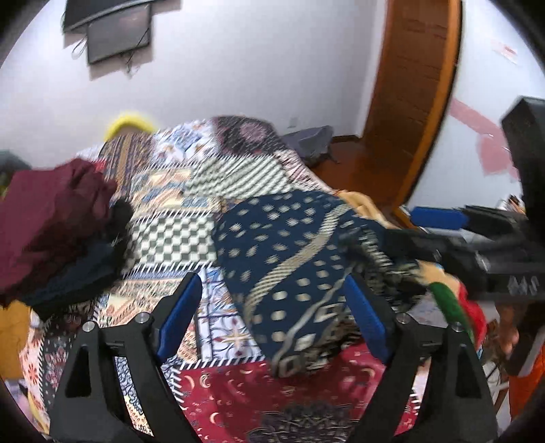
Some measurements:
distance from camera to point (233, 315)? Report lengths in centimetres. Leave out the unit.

24.3

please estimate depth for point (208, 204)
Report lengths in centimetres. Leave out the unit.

37.0

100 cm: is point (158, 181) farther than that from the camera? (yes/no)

no

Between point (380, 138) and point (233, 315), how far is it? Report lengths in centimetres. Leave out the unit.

205.7

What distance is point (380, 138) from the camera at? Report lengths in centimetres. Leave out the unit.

172.7

